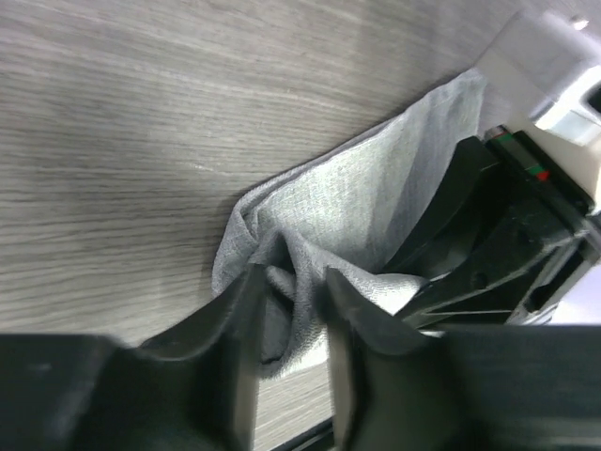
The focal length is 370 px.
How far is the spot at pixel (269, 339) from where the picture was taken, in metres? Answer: 0.142
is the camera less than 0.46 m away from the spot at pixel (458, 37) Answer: yes
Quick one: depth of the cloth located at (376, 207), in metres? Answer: 0.218
